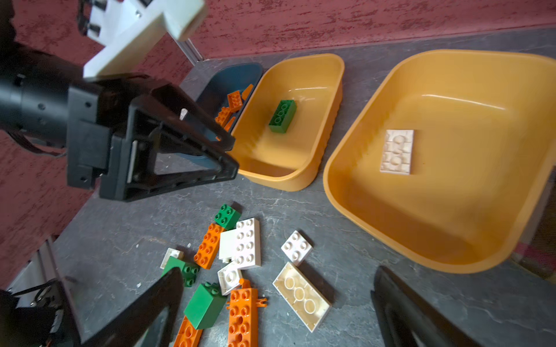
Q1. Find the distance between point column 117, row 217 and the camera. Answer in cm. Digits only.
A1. 48.3

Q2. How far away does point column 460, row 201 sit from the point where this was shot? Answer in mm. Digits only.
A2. 222

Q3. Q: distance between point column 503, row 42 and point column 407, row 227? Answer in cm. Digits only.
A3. 31.4

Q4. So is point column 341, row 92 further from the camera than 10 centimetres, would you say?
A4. yes

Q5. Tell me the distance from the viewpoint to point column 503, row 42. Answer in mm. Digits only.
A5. 293

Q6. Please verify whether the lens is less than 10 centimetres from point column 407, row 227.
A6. no

